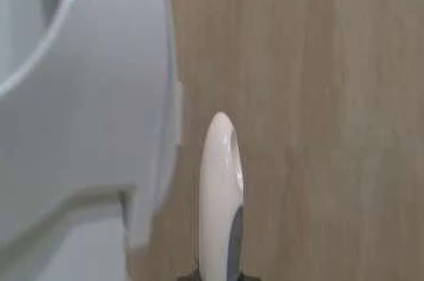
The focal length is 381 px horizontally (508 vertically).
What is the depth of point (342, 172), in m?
0.502
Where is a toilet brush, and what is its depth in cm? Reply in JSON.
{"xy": [221, 223], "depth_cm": 18.4}
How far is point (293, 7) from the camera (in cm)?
54.6
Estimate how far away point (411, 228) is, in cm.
45.2
